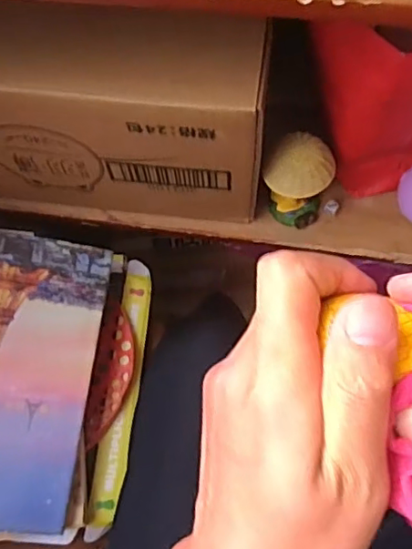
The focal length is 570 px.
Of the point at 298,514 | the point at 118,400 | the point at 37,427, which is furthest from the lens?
the point at 118,400

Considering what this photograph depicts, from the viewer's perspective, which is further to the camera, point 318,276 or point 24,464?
point 24,464

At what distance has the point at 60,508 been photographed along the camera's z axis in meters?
0.49

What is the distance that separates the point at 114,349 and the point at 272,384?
0.39 metres

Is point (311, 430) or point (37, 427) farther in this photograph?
point (37, 427)

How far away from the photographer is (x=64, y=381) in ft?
1.70

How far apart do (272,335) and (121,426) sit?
0.38 m

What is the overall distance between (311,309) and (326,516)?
71 mm

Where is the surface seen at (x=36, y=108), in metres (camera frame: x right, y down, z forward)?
(-0.131, -0.128, 0.442)

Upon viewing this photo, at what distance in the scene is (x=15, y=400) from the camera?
50.2cm

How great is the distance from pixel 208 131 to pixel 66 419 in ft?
0.91

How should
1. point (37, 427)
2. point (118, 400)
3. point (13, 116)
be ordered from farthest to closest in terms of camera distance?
point (118, 400), point (37, 427), point (13, 116)

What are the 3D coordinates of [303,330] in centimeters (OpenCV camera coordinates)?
(3.5, 2.0, 20.6)

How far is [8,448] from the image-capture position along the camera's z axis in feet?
1.60

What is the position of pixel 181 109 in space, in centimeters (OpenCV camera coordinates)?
(-1.7, -12.1, 41.5)

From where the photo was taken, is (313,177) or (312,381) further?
(313,177)

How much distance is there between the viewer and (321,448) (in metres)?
0.20

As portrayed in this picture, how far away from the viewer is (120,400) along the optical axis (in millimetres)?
559

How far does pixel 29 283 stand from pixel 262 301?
377mm

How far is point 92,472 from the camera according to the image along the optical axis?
1.745 ft

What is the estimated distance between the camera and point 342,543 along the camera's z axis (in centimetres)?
19.8

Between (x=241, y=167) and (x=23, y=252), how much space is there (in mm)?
226

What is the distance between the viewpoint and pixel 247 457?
0.21m
